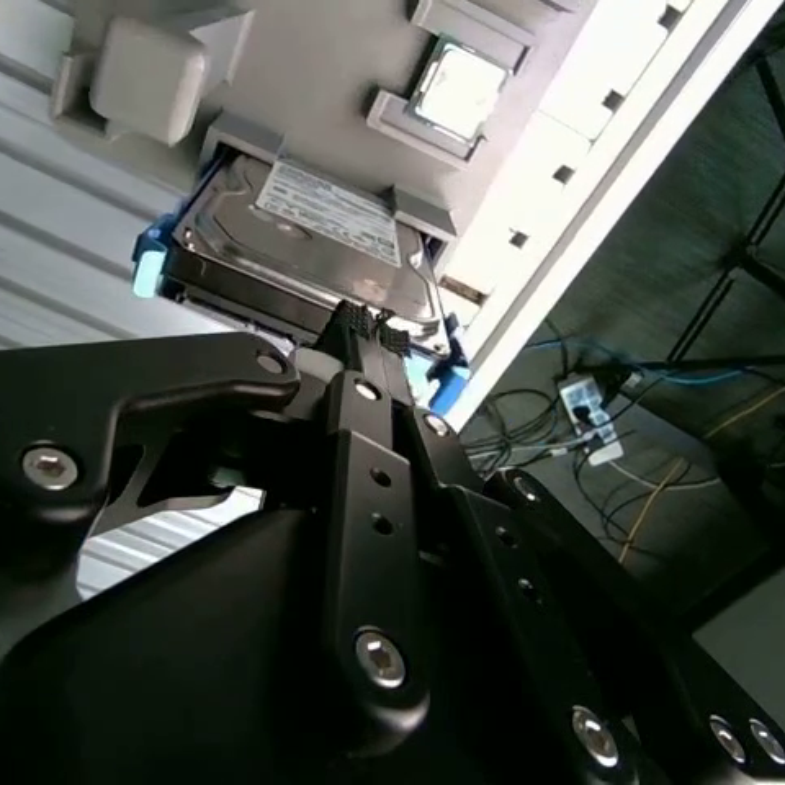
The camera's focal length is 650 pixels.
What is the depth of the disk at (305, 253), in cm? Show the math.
True span ≈ 9.7 cm
Edge pixels: (189, 211), (439, 303)
Span in pixels = √((439 − 189)² + (303 − 211)²) = 266 px
Depth = focal length × true span / span in pixels = 650 × 9.7 / 266 = 23.7 cm
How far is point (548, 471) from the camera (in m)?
1.465
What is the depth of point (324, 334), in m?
0.161
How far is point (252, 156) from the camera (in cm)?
29.7
